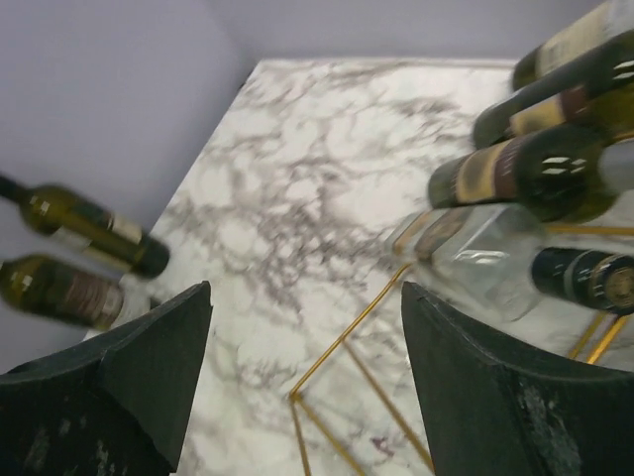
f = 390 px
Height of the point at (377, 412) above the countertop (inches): 0.0
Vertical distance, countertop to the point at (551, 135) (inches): 6.9
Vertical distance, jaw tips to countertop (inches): 12.0
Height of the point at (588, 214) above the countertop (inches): 6.0
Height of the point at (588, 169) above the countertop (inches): 7.2
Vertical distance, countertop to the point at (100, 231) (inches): 5.1
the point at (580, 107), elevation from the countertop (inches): 6.0
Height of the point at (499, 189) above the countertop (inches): 5.8
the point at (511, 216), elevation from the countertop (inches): 7.0
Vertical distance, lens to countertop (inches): 16.9
